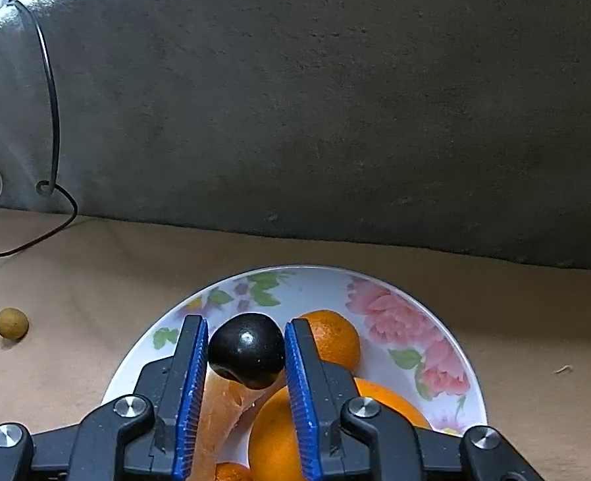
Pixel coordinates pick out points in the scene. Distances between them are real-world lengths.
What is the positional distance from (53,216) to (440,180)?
1.113 ft

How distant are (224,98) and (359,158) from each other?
0.07 metres

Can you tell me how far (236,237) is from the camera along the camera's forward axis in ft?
0.88

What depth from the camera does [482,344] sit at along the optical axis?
0.18 meters

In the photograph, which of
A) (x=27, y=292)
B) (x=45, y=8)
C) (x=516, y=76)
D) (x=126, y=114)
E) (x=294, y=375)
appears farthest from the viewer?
(x=27, y=292)

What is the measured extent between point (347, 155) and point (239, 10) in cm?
8.2

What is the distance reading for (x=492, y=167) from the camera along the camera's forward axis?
16.3cm

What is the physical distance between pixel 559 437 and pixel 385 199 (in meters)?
0.15

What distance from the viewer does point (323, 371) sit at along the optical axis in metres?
0.10

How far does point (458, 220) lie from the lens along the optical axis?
19.8cm

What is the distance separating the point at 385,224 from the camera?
219 mm

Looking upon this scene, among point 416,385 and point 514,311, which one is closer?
point 416,385

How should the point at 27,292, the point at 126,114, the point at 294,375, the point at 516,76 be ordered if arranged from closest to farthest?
1. the point at 294,375
2. the point at 516,76
3. the point at 126,114
4. the point at 27,292

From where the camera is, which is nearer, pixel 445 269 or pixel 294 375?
pixel 294 375

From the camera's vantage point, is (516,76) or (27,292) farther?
(27,292)

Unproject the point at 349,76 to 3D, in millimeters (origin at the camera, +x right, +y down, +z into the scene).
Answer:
(22, -64, 151)

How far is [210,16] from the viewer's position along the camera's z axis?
144 mm

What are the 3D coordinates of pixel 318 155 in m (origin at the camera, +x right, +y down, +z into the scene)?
(0.012, -0.040, 0.192)

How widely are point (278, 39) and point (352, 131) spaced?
52 millimetres

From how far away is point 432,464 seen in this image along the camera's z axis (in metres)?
0.07

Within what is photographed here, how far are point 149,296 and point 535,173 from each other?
235 millimetres

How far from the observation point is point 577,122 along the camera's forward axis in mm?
128

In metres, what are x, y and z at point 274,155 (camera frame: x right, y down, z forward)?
(-0.010, -0.043, 0.200)
